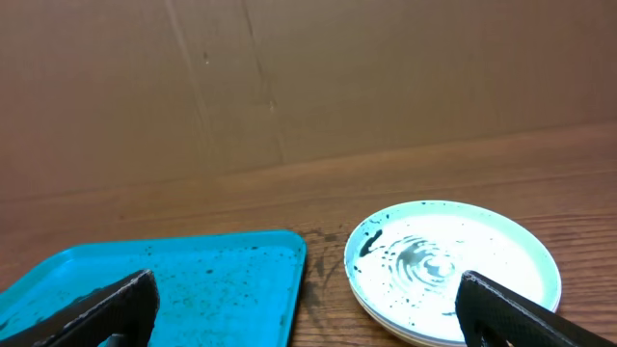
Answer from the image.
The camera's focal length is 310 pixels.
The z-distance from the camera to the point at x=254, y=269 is 37.5 cm.
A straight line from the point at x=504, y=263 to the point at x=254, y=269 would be 26.4 cm long.
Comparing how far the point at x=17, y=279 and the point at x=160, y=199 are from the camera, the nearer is the point at x=17, y=279.
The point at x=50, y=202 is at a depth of 74.7 cm.
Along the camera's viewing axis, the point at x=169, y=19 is 55.7 cm out.
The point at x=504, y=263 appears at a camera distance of 29.5 cm.
